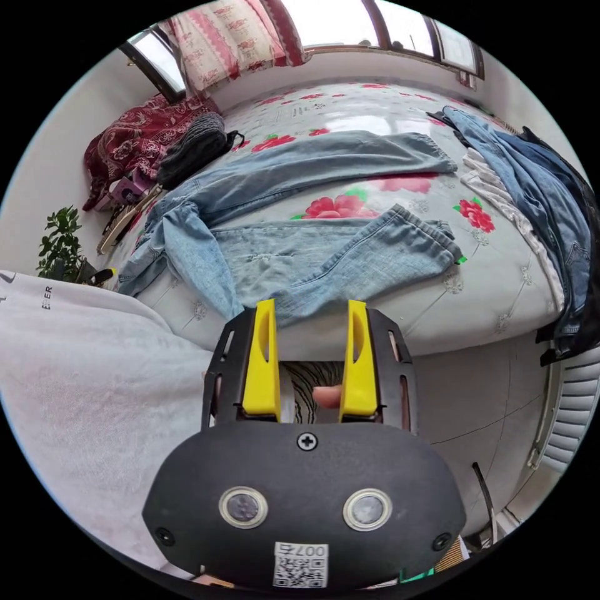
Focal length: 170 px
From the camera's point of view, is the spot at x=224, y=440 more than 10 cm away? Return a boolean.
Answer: False
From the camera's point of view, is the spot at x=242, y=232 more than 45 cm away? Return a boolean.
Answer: False
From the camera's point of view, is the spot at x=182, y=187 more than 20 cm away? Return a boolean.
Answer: True
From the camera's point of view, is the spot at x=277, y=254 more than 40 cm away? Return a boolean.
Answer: False
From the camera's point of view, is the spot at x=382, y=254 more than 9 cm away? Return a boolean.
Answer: True
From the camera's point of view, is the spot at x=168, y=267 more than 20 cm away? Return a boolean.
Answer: True
